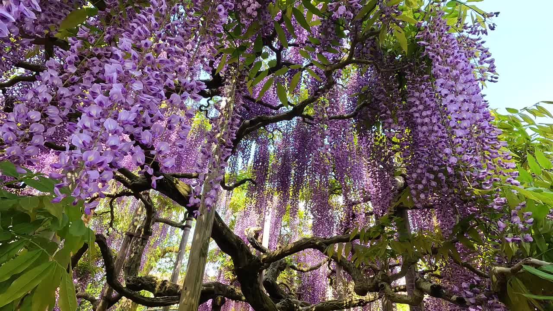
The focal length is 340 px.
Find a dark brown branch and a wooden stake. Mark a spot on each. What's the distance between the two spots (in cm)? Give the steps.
Dark brown branch: pixel (307, 245), depth ≈ 264.3 cm
Wooden stake: pixel (265, 238), depth ≈ 431.4 cm
Offset across the image ≈ 50.9 cm
Depth offset = 431.4 - 264.3 = 167.1 cm
Straight-line distance = sqrt(offset across the image^2 + depth offset^2) = sqrt(50.9^2 + 167.1^2) = 174.7 cm
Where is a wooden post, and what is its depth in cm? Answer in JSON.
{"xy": [121, 255], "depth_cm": 374.6}
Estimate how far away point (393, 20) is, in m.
1.578
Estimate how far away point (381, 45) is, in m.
2.082
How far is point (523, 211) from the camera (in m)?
1.465
